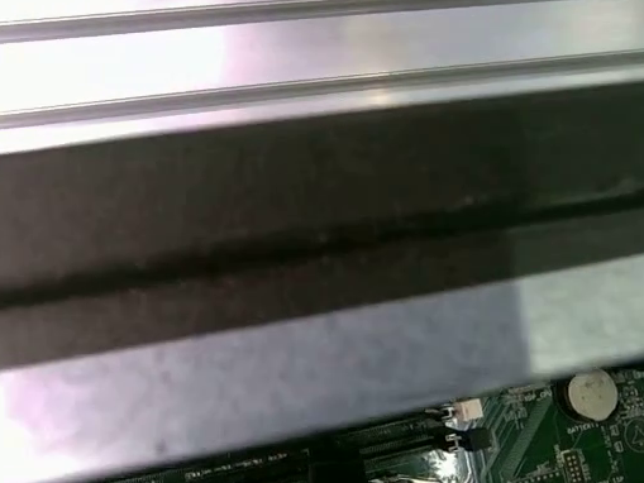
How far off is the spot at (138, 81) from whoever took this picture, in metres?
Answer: 0.208 meters
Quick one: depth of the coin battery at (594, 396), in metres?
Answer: 0.183 meters
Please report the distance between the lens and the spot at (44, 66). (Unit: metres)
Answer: 0.203 meters
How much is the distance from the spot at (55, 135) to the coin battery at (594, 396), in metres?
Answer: 0.229 meters
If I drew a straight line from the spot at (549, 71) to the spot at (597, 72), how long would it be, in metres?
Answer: 0.025 meters
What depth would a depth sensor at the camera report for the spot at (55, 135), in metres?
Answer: 0.198 meters
